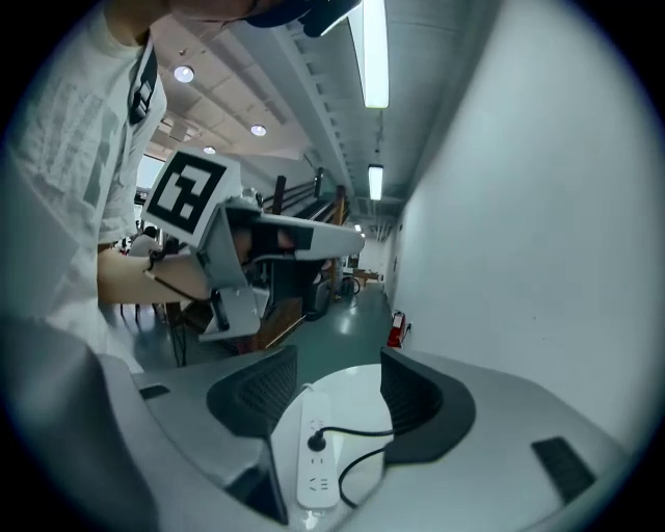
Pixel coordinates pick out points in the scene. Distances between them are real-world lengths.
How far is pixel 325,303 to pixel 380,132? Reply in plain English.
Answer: ~2559 mm
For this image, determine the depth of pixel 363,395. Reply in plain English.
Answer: I'd say 307 mm.
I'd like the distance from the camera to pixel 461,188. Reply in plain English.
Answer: I'd say 756 mm.
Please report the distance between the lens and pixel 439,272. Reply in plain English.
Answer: About 1067 mm.
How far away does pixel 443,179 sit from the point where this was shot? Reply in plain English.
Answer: The camera is 1056 mm from pixel 443,179.
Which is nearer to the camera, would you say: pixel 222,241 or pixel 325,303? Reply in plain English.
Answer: Pixel 222,241 is closest.
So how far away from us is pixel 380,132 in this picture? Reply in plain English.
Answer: The camera is 1478 mm from pixel 380,132.
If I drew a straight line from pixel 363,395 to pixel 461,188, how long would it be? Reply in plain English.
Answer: My estimate is 1166 mm.
